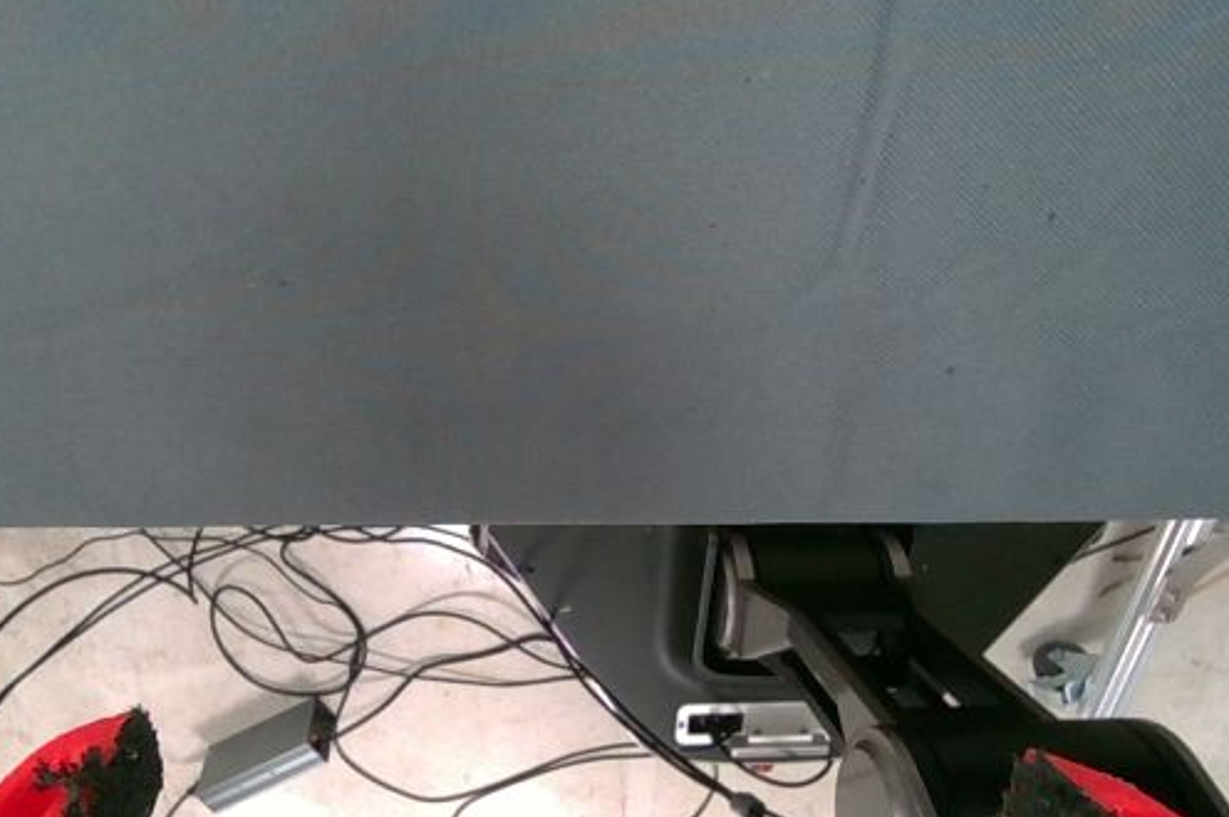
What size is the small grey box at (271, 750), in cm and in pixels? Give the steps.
Actual span ≈ 23.9 cm
Opposite edges: (196, 786), (335, 721)
Span in the image = √((335 - 196)² + (786 - 721)²) = 153 px
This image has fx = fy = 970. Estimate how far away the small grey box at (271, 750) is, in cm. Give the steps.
Distance from the camera = focal length · actual span / span in the image = 970 · 23.9 / 153 = 151.5 cm
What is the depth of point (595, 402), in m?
0.236
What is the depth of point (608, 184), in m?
0.208
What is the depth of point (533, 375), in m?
0.232
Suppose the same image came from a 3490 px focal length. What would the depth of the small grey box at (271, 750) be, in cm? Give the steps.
Distance from the camera = focal length · actual span / span in the image = 3490 · 23.9 / 153 = 545.2 cm
